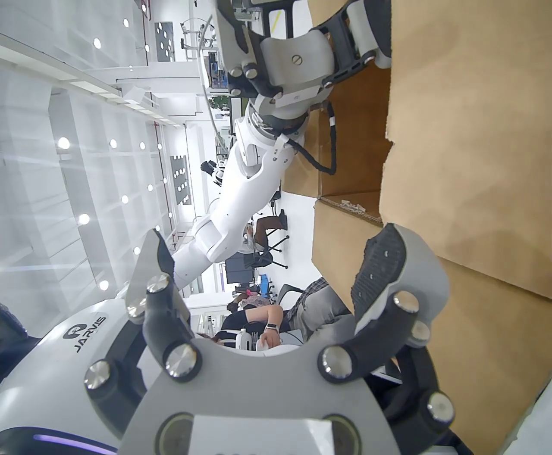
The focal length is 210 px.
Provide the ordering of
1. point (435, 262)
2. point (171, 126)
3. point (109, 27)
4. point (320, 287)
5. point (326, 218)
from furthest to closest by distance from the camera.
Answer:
point (171, 126) → point (109, 27) → point (320, 287) → point (326, 218) → point (435, 262)

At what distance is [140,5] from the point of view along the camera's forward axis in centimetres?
470.3

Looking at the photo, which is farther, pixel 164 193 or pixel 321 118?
pixel 164 193

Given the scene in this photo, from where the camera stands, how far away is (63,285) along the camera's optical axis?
3.670 metres

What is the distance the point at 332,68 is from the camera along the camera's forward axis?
0.155 metres

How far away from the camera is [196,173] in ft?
20.717

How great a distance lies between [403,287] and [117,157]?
6.370m

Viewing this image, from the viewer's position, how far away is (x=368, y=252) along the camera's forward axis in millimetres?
95

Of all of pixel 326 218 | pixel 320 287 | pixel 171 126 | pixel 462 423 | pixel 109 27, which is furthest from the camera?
pixel 171 126

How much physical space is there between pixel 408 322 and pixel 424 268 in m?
0.022

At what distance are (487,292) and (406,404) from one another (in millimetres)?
101

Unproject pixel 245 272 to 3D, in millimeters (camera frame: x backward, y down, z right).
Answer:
(-3921, 1011, -475)

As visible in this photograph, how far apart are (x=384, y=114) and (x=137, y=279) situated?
0.430 m

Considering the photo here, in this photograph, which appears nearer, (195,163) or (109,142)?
(109,142)

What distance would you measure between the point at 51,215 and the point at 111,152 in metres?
1.975

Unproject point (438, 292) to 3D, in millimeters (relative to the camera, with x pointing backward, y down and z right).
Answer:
(-71, 26, 61)

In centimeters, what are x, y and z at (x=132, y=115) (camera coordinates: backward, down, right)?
(-538.0, -282.9, -371.5)

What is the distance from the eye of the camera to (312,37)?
152mm

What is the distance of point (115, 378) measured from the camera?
6.0 centimetres

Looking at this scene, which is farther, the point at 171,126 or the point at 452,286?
the point at 171,126

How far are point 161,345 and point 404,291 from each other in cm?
8.2

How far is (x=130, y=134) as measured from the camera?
5348 mm

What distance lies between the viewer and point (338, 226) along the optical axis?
0.292 meters
